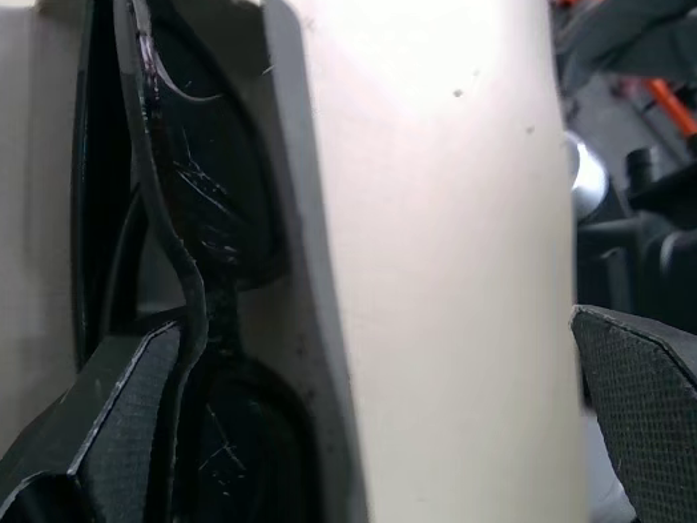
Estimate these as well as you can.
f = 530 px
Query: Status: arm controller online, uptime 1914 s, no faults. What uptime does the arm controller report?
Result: The arm controller reports an uptime of 1914 s.
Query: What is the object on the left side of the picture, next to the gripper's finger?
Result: It is a pair of scratched sunglasses.
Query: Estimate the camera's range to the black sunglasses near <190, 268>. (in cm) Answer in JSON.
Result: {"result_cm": 9.5}
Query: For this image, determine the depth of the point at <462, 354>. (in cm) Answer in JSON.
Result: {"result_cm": 16.1}
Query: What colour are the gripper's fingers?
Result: Black or dark grey.
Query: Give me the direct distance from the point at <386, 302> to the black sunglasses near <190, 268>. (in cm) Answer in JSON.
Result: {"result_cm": 6.8}
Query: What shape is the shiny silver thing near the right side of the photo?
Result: It looks rounded, with a curved edge.
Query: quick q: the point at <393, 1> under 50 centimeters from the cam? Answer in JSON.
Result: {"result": true}
